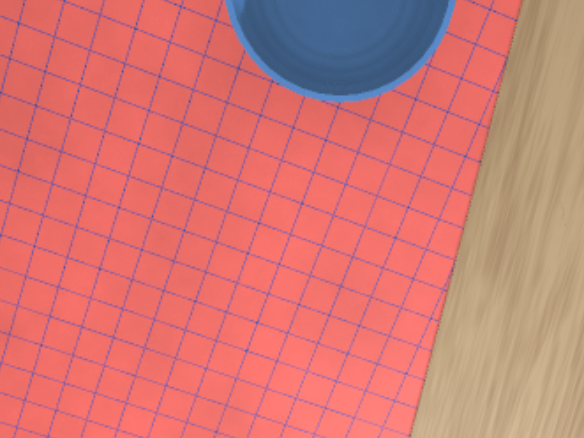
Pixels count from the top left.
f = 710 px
**Question:** Is the separation between the surface at 240,131 and the camera under 50cm?
**Answer:** Yes

**Question:** Tell me the distance between the surface at 583,426 and the bowl at pixel 334,16.
**Answer:** Roughly 26.0cm.

**Question:** Tell me the distance between the camera and the bowl at pixel 334,16.
**Answer:** It's about 33.8cm away.

